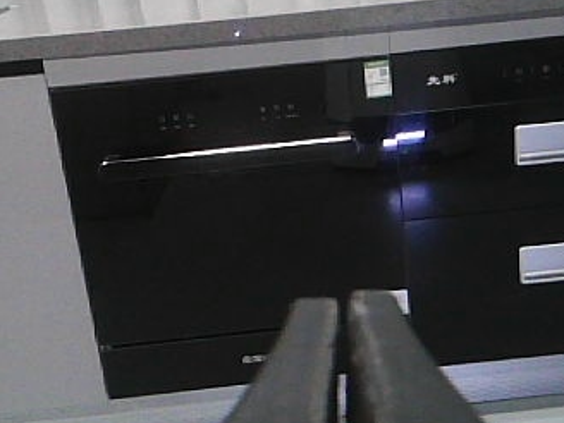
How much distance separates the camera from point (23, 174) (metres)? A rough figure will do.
1.5
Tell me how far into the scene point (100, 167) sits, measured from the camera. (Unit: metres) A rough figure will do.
1.5
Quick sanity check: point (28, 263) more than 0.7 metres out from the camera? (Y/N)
Y
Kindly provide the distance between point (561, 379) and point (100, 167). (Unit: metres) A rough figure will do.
1.0
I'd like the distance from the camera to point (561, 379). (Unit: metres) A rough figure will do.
1.7
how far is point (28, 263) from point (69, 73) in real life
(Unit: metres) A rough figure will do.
0.4
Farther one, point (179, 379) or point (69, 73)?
point (179, 379)
